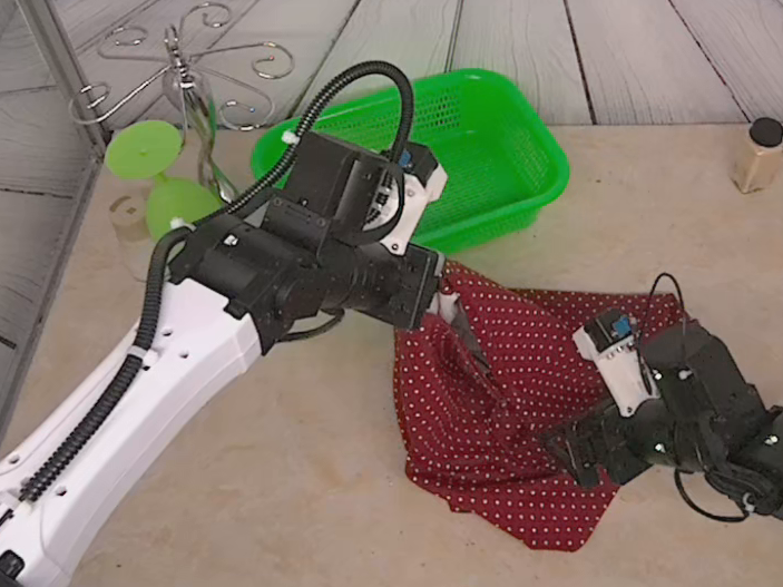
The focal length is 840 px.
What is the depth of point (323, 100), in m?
0.59
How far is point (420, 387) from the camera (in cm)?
79.0
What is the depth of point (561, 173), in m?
1.07
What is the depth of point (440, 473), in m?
0.88
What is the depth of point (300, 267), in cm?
53.9
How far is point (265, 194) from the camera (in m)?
0.59
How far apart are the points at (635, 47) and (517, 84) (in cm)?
17.2
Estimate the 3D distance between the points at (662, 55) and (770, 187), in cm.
23.6
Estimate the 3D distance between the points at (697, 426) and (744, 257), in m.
0.50
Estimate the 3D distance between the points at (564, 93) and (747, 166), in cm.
27.6
